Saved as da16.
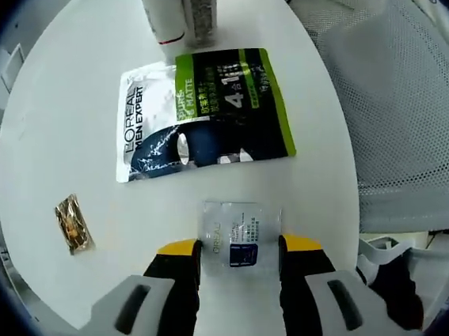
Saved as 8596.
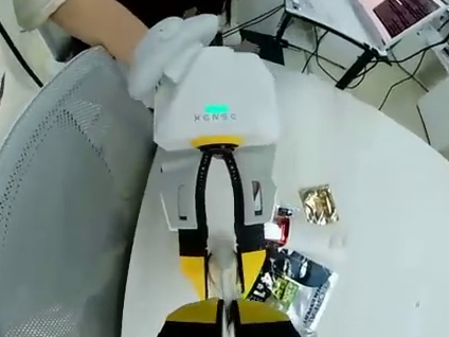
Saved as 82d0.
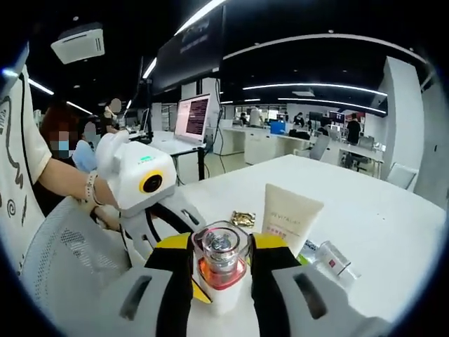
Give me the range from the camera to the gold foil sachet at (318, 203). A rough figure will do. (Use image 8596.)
34 cm

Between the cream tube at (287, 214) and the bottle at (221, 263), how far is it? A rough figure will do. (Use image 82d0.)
8 cm

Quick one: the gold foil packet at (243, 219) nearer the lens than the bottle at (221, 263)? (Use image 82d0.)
no

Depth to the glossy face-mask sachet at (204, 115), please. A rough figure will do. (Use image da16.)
13 cm

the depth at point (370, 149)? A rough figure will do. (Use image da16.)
13 cm

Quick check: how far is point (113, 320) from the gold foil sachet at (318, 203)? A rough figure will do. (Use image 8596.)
37 cm

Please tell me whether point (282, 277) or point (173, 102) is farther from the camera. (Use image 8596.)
point (282, 277)

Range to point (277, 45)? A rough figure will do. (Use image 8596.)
150 cm

